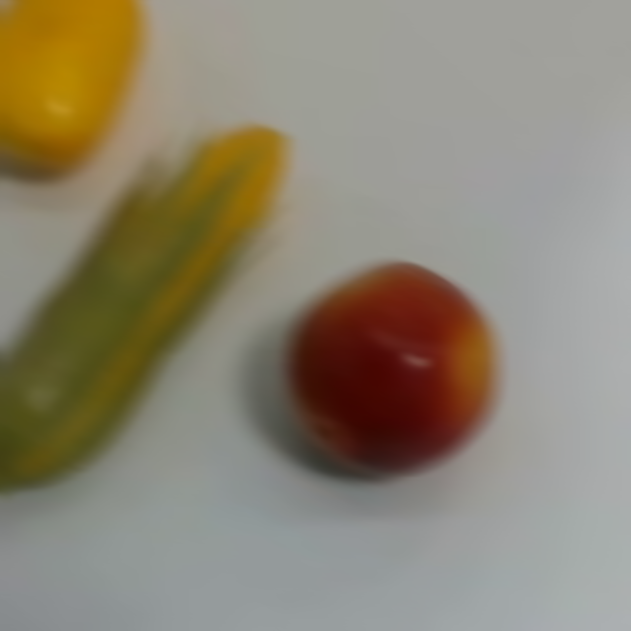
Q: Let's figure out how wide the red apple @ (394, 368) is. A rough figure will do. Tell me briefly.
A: The breadth of the red apple @ (394, 368) is about 3 inches.
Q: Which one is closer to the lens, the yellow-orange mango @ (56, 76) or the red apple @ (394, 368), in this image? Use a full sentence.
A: Of the yellow-orange mango @ (56, 76) and the red apple @ (394, 368), the lower depth value goes to the red apple.
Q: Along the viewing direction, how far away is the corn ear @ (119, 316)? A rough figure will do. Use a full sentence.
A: From the viewpoint of this photo, the corn ear @ (119, 316) is 17 inches away.
